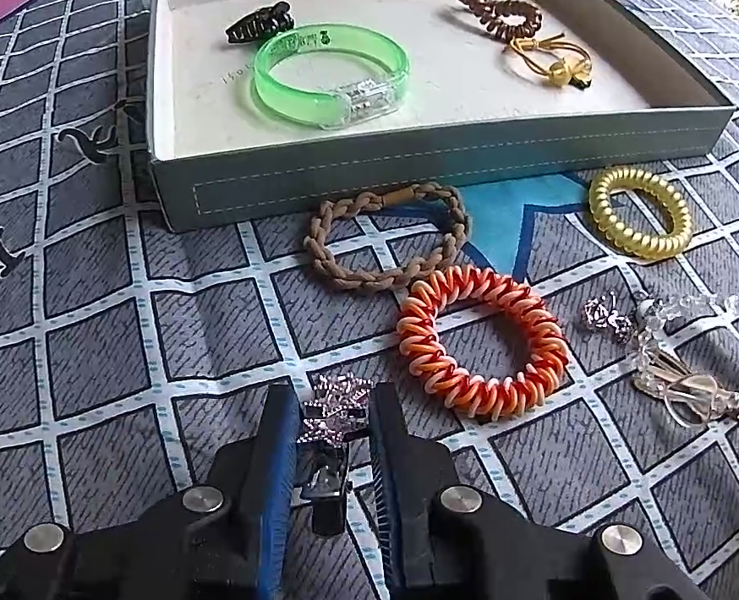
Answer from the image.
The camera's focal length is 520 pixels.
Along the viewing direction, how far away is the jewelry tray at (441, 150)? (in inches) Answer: 7.3 inches
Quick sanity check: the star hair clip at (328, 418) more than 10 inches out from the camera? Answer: no
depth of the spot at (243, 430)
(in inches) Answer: 5.8 inches
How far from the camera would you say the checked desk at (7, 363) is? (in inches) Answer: 5.9 inches
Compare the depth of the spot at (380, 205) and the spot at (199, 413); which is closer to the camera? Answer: the spot at (199, 413)
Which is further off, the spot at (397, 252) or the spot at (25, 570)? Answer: the spot at (397, 252)
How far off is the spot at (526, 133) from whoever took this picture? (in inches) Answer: 7.5 inches
